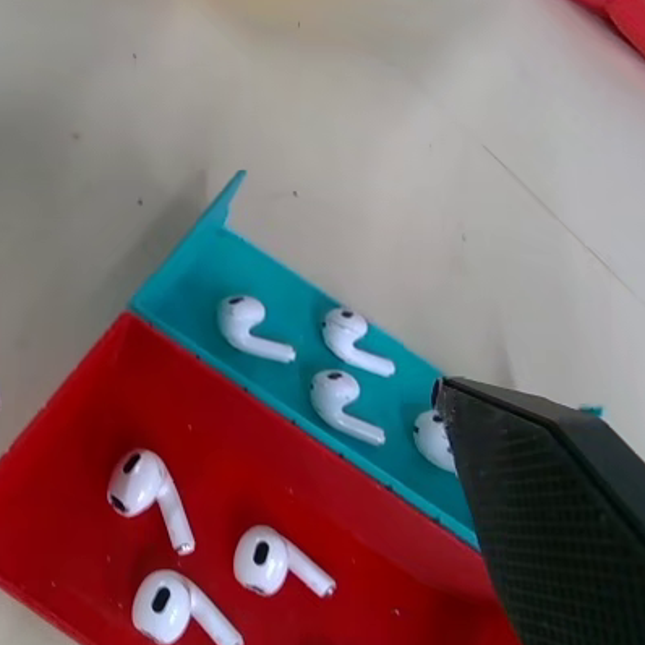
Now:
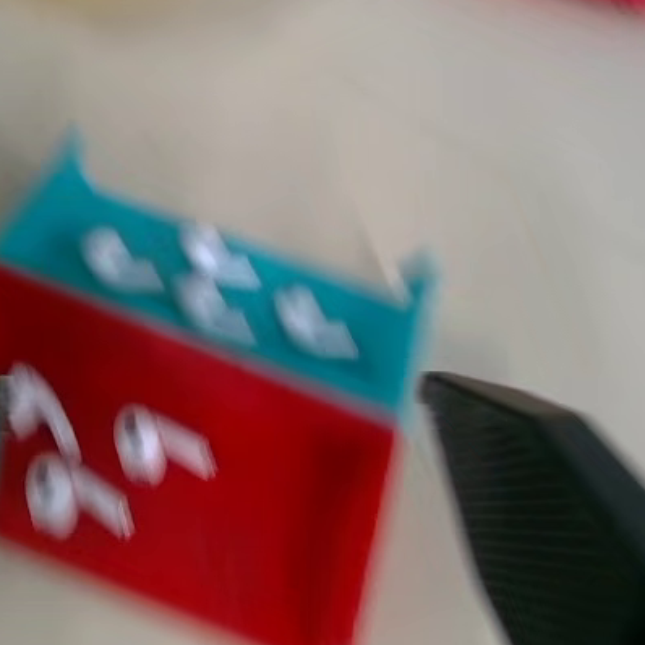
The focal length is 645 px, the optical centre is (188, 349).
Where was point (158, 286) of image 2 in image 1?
[301, 372]
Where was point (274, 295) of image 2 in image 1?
[421, 411]
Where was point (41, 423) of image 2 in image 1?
[160, 520]
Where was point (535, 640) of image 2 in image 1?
on the gripper
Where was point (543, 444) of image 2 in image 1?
on the gripper
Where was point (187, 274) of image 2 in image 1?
[333, 366]
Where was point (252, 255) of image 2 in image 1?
[400, 354]
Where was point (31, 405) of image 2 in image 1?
[154, 498]
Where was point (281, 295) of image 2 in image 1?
[427, 412]
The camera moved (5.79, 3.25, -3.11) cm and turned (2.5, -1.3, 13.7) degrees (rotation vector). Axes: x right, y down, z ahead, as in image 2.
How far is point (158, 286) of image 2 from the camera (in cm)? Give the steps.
In image 1: (301, 372)
Lens distortion: small
With the camera's turn undone = (301, 372) rotated by (-2.5, 1.3, -13.7) degrees = (322, 371)
Parallax in x = 322 − 158 = 164 px
Pixels from centre = 322 − 188 = 134 px
Depth = (focal length × move right − pixels from centre × move ahead) / parallax = (645 × 5.79 − 134 × (-3.11)) / 164 = (3734.55 − (-416.74)) / 164 = 4151.29 / 164 = 25.3 cm
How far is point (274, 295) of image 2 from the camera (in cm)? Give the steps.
In image 1: (421, 411)
Lens distortion: small
With the camera's turn undone = (421, 411) rotated by (-2.5, 1.3, -13.7) degrees = (450, 380)
Parallax in x = 450 − 274 = 176 px
Pixels from centre = 450 − 188 = 262 px
Depth = (focal length × move right − pixels from centre × move ahead) / parallax = (645 × 5.79 − 262 × (-3.11)) / 176 = (3734.55 − (-814.82)) / 176 = 4549.37 / 176 = 25.8 cm
